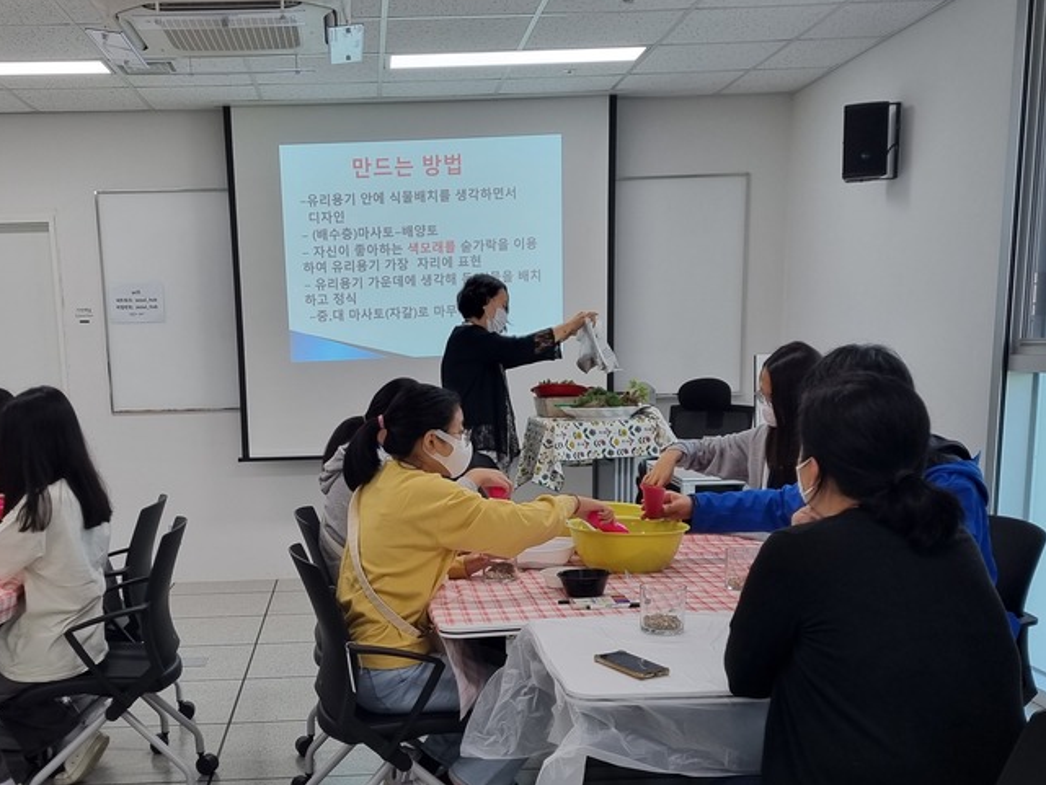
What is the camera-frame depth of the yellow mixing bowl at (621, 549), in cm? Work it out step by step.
Opposite edges: (570, 537), (683, 539)
True size across the view ≈ 31.6 cm
Size in pixels = √((683 − 570)² + (539 − 537)²) = 113 px
Focal length ≈ 1230 px
Distance from the camera = focal length × true size ÷ size in pixels = 1230 × 31.6 ÷ 113 = 344.0 cm
